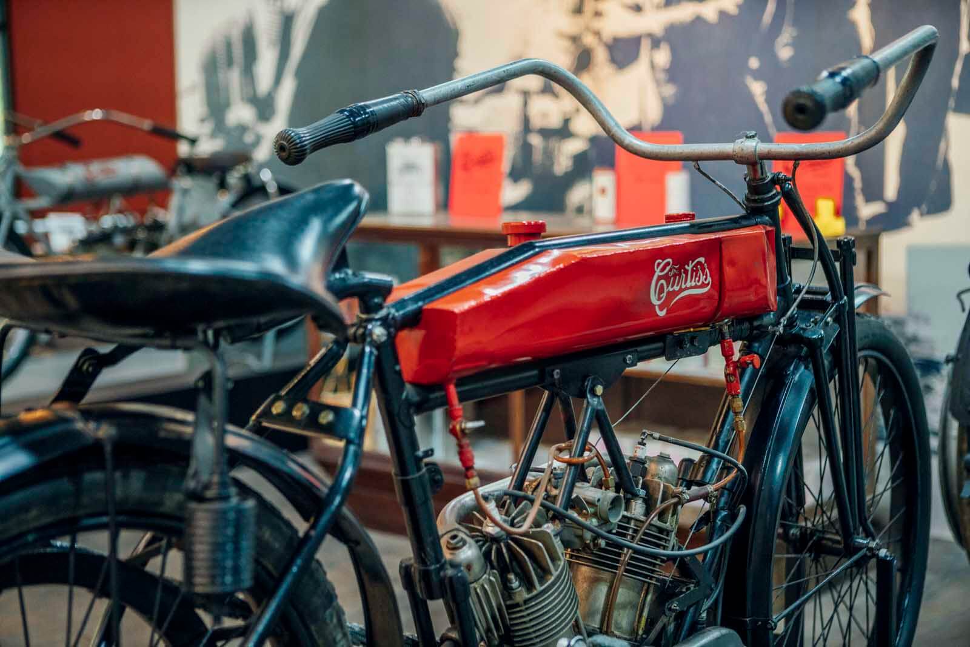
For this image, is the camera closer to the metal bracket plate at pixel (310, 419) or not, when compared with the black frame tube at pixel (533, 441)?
yes
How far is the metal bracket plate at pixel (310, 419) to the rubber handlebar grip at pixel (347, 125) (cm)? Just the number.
28.6
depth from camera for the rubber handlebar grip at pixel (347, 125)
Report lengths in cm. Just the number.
158.8
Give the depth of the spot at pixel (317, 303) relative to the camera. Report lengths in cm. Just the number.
132.5
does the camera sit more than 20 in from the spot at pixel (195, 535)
yes
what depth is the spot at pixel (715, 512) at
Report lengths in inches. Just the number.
71.0
